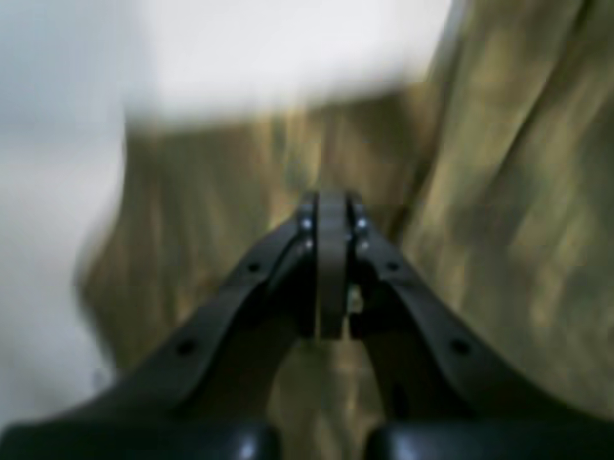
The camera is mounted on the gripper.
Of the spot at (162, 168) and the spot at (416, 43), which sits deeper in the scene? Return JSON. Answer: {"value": "spot at (162, 168)"}
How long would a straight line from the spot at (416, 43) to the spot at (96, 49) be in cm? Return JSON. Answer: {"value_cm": 16.6}
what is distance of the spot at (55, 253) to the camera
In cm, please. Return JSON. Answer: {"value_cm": 20.1}
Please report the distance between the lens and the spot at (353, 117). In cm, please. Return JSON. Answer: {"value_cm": 17.0}
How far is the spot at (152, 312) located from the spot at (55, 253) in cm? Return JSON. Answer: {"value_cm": 6.4}
